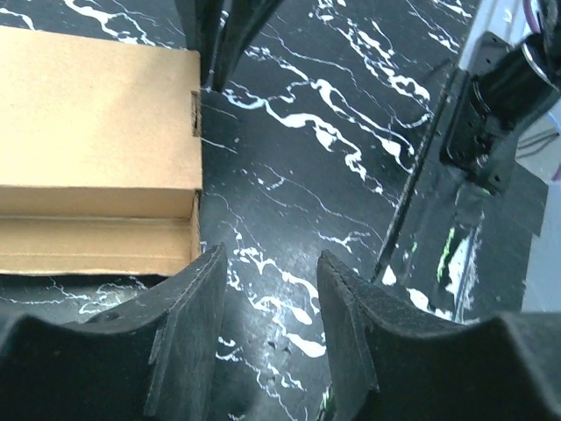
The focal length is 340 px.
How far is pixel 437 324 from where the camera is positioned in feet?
0.231

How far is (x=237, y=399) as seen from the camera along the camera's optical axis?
196 millimetres

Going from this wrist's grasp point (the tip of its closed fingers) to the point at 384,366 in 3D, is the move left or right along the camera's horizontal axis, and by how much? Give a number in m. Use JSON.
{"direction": "right", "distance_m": 0.020}

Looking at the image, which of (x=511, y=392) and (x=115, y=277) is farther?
(x=115, y=277)

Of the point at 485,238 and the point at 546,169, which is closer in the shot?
the point at 485,238

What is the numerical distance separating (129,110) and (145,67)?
0.031 m

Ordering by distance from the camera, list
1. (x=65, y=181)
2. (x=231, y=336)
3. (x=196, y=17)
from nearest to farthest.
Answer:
(x=65, y=181)
(x=196, y=17)
(x=231, y=336)

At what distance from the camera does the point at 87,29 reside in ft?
0.823

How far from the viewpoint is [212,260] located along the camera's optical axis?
0.401 ft

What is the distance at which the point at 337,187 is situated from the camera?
0.265 meters

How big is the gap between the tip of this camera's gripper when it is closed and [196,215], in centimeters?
6.1

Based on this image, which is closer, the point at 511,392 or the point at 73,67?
the point at 511,392

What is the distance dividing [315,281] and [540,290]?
204 millimetres

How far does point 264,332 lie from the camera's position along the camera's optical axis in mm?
213

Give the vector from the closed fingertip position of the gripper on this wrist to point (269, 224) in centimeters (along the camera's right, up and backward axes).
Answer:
(-0.1, 1.1, -9.0)

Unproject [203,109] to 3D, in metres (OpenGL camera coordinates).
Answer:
(-0.052, 0.077, -0.255)

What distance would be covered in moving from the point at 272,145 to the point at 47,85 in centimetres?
14.4

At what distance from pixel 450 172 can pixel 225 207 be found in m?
0.206

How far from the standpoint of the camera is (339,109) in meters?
0.292

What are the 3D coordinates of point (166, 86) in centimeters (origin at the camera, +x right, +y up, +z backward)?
(-6.1, 7.1, -19.1)

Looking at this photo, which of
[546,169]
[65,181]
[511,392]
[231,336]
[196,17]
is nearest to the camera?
[511,392]

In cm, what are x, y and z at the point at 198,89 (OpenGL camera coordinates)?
(-4.3, 7.0, -19.6)

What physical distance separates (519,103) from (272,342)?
0.302m

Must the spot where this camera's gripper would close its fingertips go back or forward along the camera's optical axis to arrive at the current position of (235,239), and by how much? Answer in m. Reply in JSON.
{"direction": "forward", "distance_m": 0.079}

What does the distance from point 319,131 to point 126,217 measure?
160mm

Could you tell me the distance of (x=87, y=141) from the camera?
16.9 centimetres

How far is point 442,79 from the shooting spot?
345 mm
